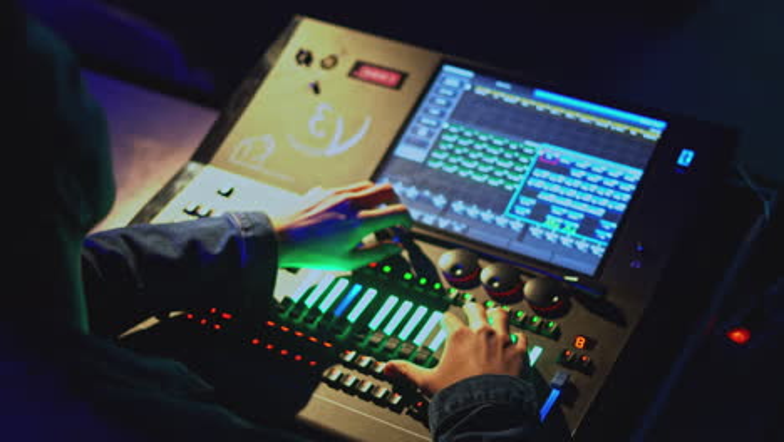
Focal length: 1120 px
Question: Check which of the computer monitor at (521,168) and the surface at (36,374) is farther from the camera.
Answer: computer monitor at (521,168)

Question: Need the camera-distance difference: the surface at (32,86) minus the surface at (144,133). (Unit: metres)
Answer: -0.84

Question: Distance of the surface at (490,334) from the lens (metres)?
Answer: 1.28

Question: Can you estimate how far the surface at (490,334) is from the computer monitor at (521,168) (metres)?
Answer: 0.27

